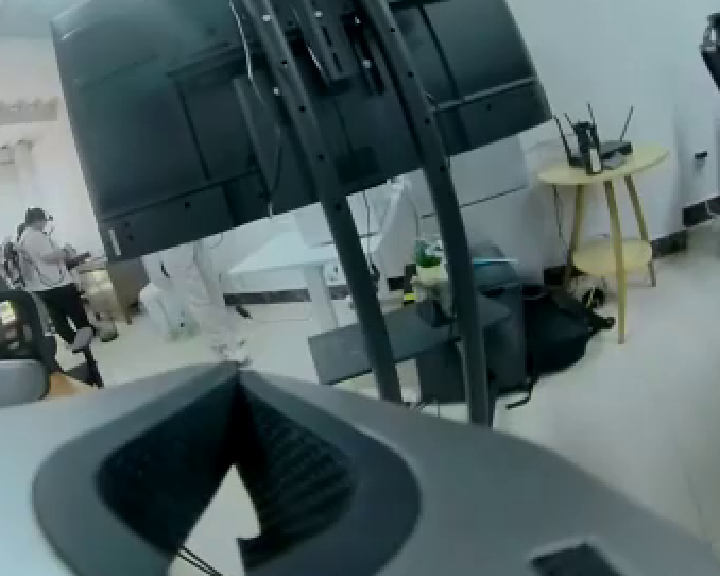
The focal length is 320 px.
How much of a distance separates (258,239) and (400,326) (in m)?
1.901

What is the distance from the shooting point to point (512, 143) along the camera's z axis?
4.486ft

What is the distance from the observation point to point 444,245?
676mm

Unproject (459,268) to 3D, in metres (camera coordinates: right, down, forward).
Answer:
(0.201, -0.033, 0.686)

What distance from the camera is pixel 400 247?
213.9 centimetres

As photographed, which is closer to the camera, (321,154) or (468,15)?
(321,154)

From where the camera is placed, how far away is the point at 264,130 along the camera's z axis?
57.3 cm

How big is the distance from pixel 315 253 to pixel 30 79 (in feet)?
12.030

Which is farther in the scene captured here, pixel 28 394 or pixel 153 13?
pixel 153 13

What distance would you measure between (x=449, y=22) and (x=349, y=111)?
0.370 m

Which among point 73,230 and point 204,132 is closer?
point 204,132

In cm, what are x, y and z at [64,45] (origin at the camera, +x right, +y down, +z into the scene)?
(-67.4, -56.2, 39.0)

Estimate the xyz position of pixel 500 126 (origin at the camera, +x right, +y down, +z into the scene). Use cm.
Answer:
(36.2, -36.0, 74.0)

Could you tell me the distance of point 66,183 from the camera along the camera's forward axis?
2.774 metres

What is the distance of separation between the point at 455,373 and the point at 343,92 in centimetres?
118.9

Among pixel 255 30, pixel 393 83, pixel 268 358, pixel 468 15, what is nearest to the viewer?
pixel 255 30

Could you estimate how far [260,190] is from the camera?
2.036 ft

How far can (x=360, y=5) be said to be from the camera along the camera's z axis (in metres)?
0.486

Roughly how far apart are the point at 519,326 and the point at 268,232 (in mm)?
1881

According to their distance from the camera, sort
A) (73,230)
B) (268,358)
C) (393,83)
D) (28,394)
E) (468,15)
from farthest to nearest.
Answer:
1. (73,230)
2. (268,358)
3. (468,15)
4. (393,83)
5. (28,394)

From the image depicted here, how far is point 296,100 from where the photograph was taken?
1.583 ft

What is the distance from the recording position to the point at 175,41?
1.360 ft

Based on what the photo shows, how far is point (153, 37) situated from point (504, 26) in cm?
88.9
